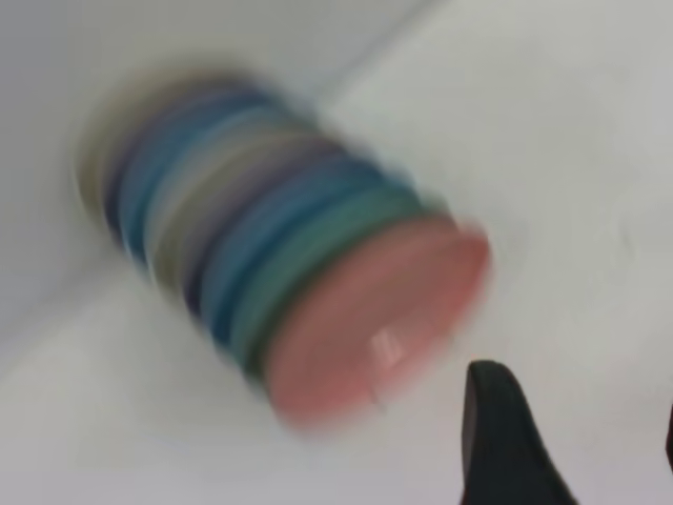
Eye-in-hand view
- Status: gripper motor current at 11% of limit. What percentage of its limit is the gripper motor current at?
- 11%
- what depth is the pale table at pixel (547, 138) at
- It's roughly 24.3 inches from the lens.
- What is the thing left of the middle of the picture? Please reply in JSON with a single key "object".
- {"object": "a row of round, coloured discs stacked together, possibly plates or bowls"}
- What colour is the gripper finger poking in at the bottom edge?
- Black
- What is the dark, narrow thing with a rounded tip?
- A gripper finger
